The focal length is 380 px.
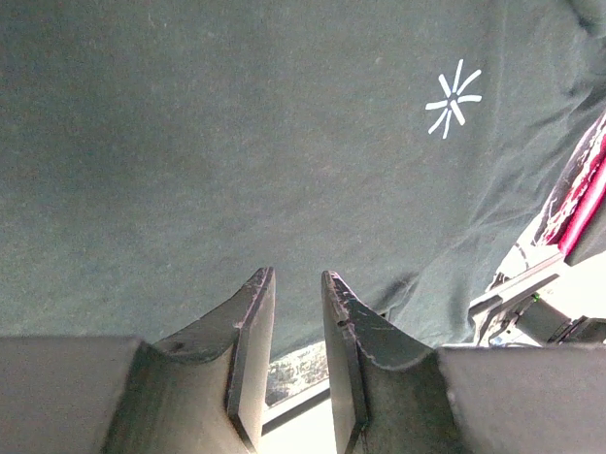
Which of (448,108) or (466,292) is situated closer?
(448,108)

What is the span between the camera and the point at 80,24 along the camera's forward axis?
0.133m

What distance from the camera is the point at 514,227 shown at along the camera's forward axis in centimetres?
42.3

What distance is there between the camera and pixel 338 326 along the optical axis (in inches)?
3.55

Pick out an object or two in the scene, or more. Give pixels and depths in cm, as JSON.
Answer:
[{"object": "starburst", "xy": [454, 98], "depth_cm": 26.1}]

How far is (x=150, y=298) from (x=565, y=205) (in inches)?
20.74

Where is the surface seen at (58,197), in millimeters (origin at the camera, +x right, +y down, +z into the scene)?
(-102, -12, 157)

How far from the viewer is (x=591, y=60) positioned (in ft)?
1.114

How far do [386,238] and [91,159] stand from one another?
0.215m

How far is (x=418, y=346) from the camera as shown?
75 mm

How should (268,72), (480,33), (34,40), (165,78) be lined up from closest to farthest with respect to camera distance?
(34,40) < (165,78) < (268,72) < (480,33)

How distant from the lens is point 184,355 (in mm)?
65

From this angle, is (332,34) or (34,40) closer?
(34,40)

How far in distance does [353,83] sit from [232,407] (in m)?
0.185

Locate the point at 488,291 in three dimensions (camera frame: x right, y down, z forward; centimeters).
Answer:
(25.0, 8.7, 50.7)

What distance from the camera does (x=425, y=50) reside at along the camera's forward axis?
0.226 m

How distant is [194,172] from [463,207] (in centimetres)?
25.1

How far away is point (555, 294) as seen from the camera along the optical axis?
0.665 meters
